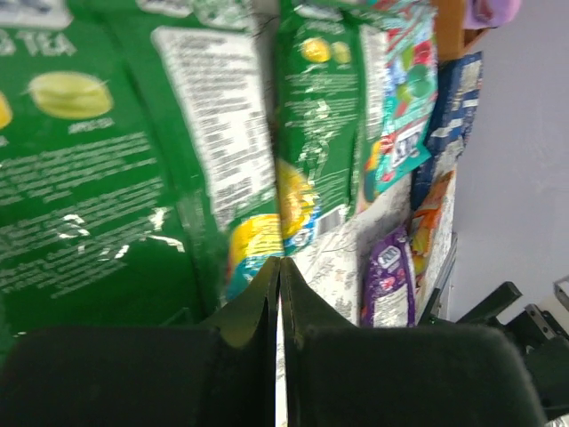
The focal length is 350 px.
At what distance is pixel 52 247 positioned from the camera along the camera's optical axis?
0.285ft

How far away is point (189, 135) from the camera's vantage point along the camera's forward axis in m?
0.117

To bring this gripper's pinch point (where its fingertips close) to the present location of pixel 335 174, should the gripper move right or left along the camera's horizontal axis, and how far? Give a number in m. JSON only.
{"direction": "right", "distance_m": 0.035}

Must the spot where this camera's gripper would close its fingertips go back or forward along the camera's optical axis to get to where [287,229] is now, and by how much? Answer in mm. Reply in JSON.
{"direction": "forward", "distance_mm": 54}

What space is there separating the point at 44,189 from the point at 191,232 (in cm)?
4.6

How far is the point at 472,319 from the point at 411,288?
0.359ft

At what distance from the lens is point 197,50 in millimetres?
121

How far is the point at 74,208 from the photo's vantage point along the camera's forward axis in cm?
9.0

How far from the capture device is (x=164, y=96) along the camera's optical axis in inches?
4.30

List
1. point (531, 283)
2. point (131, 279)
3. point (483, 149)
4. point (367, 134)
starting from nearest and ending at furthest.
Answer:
point (131, 279), point (367, 134), point (483, 149), point (531, 283)

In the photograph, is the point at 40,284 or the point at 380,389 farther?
the point at 40,284

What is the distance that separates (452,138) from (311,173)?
13.69 inches

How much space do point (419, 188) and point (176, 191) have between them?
1.273ft

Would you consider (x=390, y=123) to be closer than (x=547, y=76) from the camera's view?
Yes

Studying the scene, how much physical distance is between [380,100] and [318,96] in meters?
0.087

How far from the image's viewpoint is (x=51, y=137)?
3.32 inches

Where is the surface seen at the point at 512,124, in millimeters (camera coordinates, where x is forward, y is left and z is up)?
(675, -447, 185)

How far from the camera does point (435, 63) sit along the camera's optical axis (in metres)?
0.342

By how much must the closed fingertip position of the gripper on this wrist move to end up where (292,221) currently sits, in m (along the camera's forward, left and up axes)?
(0.053, -0.008, 0.017)

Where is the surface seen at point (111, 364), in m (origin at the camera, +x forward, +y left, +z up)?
(0.032, 0.016, -0.013)

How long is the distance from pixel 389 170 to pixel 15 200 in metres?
0.298

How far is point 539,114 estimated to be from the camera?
2.119 ft

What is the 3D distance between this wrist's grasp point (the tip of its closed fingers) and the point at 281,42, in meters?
0.108

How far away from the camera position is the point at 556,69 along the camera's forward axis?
60.6 cm

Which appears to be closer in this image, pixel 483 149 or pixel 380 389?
pixel 380 389

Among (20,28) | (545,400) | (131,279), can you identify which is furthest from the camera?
(545,400)

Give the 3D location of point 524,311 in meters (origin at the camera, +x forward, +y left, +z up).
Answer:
(0.399, -0.279, -0.109)
